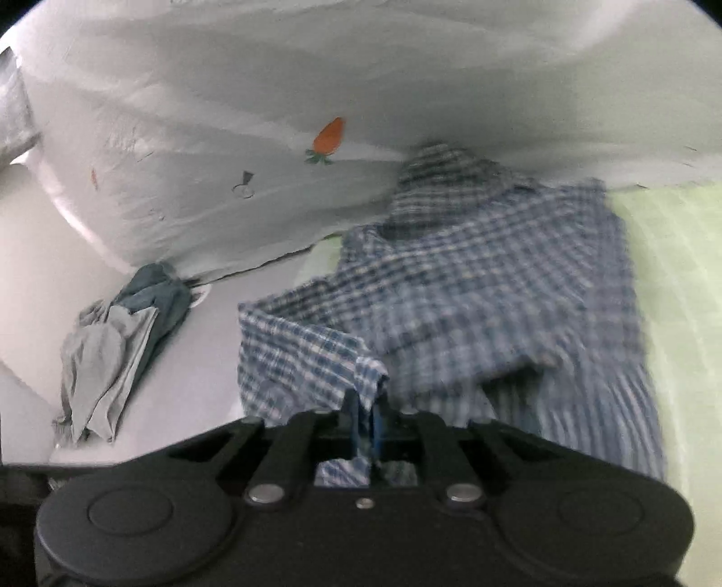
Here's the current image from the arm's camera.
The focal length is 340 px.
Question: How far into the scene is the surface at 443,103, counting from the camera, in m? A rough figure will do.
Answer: 0.27 metres

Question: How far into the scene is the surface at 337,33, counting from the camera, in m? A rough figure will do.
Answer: 0.21 metres

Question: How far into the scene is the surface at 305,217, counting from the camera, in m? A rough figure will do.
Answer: 0.40 metres

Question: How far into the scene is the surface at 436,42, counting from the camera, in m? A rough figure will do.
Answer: 0.21 metres

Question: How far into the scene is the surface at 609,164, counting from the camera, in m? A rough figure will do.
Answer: 0.28 metres

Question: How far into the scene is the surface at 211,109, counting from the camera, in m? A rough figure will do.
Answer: 0.28 metres

